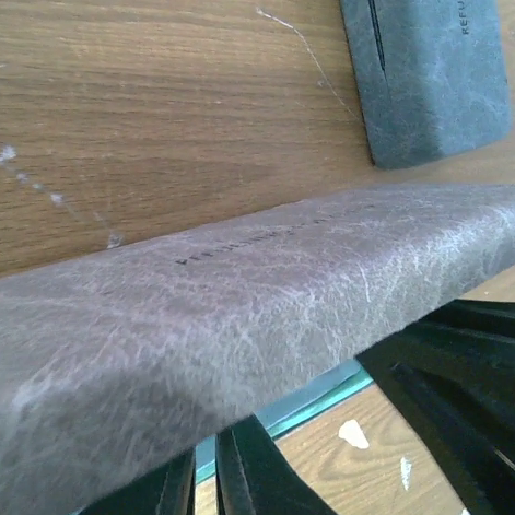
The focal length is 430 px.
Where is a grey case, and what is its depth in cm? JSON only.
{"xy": [429, 66], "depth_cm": 16.7}
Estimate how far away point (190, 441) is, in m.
0.058
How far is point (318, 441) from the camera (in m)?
0.186
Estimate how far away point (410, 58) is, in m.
0.169
